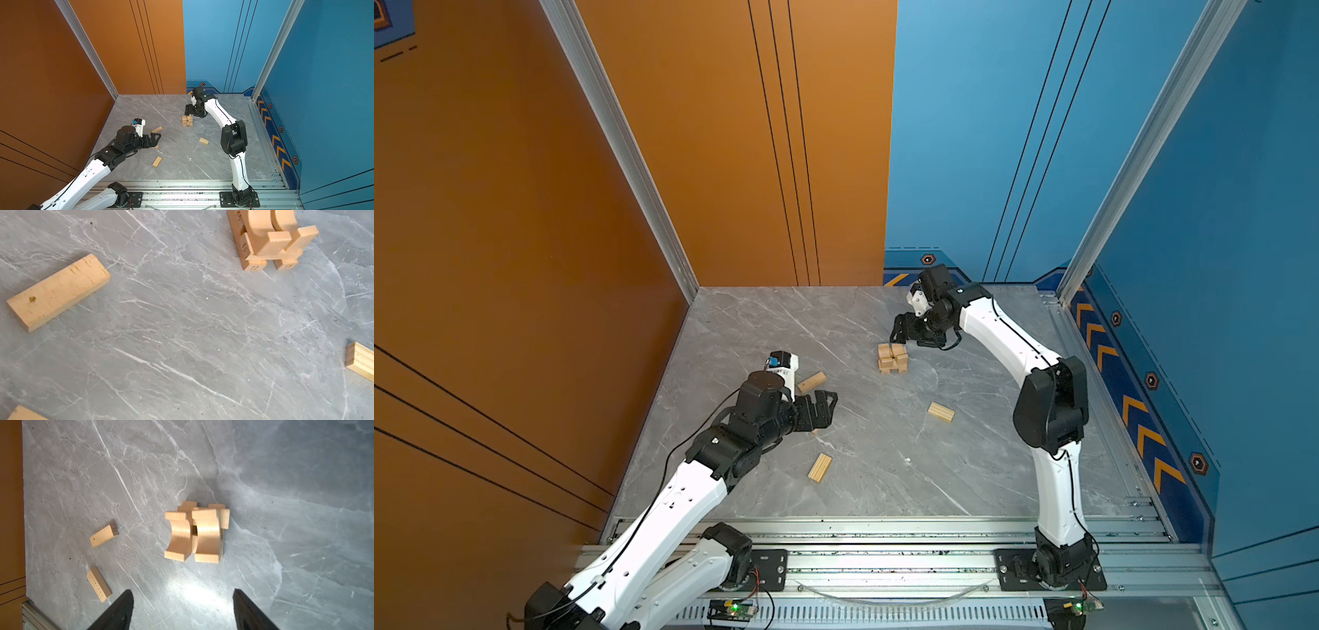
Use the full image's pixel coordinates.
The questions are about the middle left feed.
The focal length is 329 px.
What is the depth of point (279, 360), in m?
0.352
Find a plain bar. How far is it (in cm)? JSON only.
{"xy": [58, 293], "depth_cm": 26.2}
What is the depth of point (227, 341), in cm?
33.2
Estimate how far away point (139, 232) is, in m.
0.332
